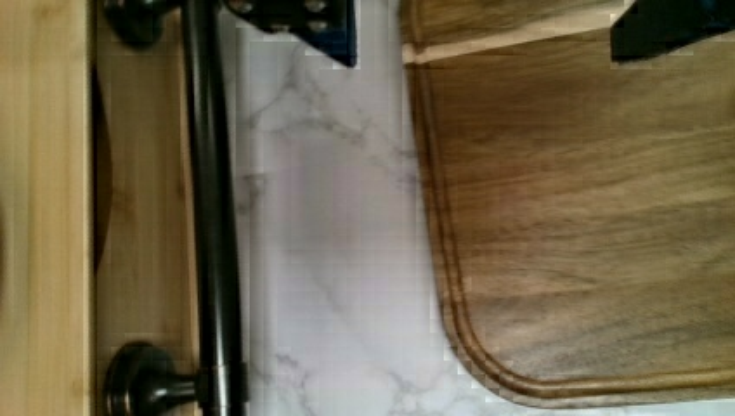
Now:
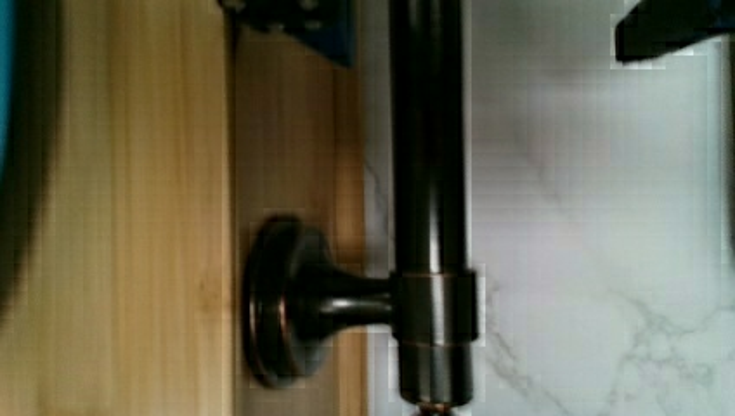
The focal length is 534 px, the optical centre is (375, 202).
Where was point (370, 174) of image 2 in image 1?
hidden
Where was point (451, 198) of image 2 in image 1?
[229, 321]
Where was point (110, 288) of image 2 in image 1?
[25, 390]
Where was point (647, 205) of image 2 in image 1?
[392, 309]
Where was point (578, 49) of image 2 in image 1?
[343, 213]
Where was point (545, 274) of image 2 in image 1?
[335, 362]
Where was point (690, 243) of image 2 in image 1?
[419, 331]
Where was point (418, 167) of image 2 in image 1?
[210, 305]
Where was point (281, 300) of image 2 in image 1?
[126, 394]
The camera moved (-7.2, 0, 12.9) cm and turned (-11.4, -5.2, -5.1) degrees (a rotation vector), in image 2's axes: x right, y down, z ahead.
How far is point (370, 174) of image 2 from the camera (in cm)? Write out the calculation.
Match in image 1: hidden, so can't triangulate
Depth by eye ≈ 24.3 cm
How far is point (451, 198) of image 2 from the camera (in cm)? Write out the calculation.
Match in image 1: (229, 321)
Lens distortion: small
With the camera's turn undone = (229, 321) rotated by (11.4, 5.2, 5.1) degrees = (278, 201)
Parallax in x = 278 - 451 = -173 px
Pixels from centre = 278 - 375 = -97 px
Depth = (focal length · move right - pixels from centre · move ahead) / parallax = (534 · (-7.2) - (-97) · 12.9) / (-173) = (-3844.8 - (-1251.3)) / (-173) = -2593.5 / (-173) = 15.0 cm
